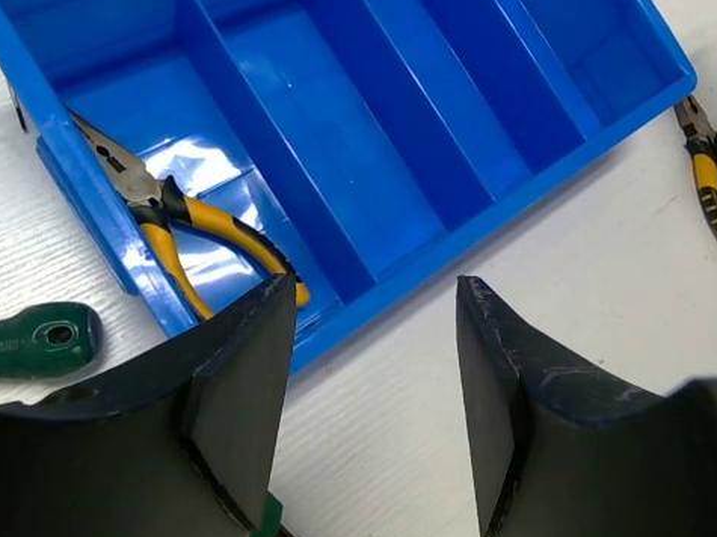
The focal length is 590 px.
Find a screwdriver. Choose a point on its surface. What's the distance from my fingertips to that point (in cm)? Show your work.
Where the fingertips would meet: pixel (373, 289), depth ≈ 14.9 cm
Screwdriver: pixel (14, 346), depth ≈ 24.8 cm
Forward = object depth - fingertip depth = 24.8 - 14.9 = 9.9 cm
Right of the fingertips ≈ -15.6 cm
Down from the fingertips ≈ 3.5 cm
Straight-line distance = sqrt(forward^2 + right^2 + down^2) = sqrt(9.9^2 + (-15.6)^2 + 3.5^2) = 18.8 cm
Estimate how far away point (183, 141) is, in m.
0.324
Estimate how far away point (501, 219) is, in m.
0.288
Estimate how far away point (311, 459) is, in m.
0.309
